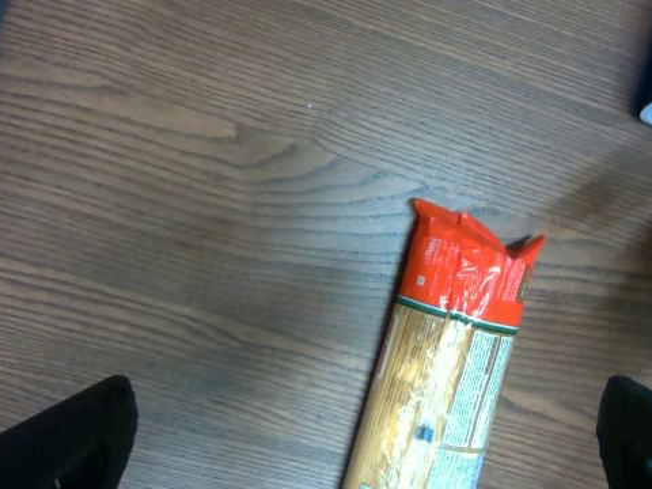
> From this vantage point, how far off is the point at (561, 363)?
31cm
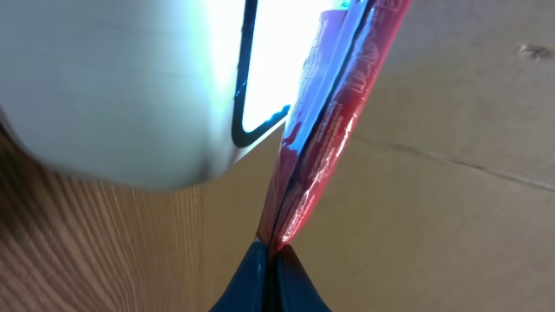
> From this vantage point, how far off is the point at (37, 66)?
7cm
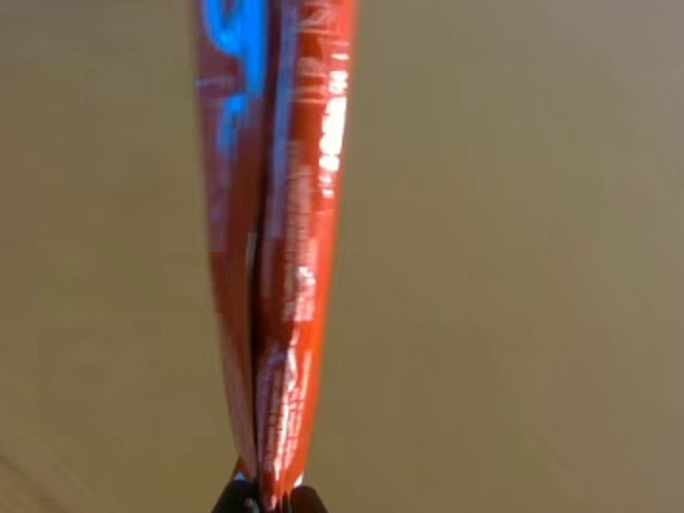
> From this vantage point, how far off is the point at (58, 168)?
26cm
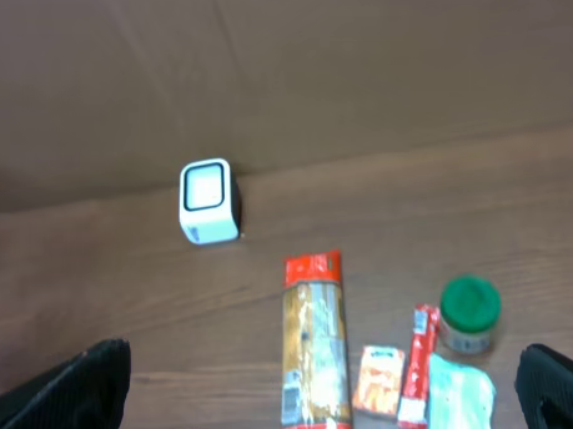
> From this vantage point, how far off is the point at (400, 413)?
45cm
